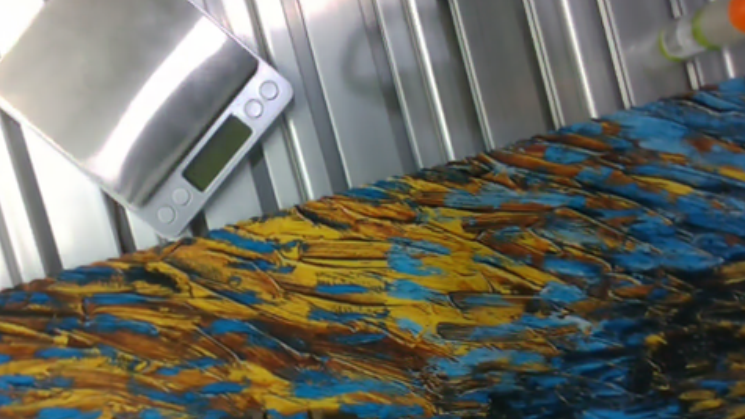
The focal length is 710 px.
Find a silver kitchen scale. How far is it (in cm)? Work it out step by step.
Location: (126, 77)
Endpoints: (42, 10), (234, 166)
Apparent span = √((234 − 42)² + (166 − 10)²) = 247 px
Actual span ≈ 12.2 cm
Distance from the camera = focal length × actual span / apparent span = 710 × 12.2 / 247 = 35.1 cm
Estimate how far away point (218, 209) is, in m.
0.376
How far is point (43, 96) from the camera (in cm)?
35.6
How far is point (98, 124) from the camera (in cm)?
35.7
